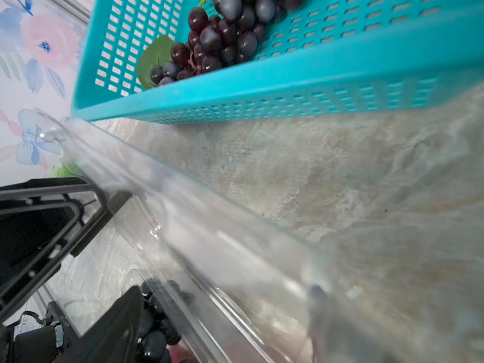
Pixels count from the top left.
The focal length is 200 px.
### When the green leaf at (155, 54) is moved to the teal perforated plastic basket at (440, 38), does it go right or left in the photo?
Right.

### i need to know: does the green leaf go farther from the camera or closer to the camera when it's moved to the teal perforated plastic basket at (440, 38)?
Closer.

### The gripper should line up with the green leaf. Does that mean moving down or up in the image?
Up.

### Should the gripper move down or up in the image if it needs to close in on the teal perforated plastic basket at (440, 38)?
Up.

